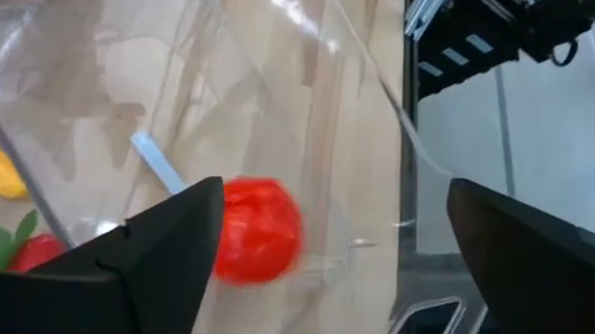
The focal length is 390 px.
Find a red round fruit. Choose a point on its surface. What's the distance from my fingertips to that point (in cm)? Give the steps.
Where the fingertips would meet: at (338, 194), depth ~ 11.0 cm
Red round fruit: at (256, 230), depth ~ 18.2 cm
Ahead = object depth - fingertip depth = 18.2 - 11.0 = 7.2 cm
Right of the fingertips ~ -3.2 cm
Down from the fingertips ~ 3.0 cm
Straight-line distance = sqrt(ahead**2 + right**2 + down**2) = sqrt(7.2**2 + (-3.2)**2 + 3.0**2) = 8.4 cm
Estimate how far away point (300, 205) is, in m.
0.26
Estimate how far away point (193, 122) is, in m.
0.24
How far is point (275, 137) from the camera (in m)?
0.27
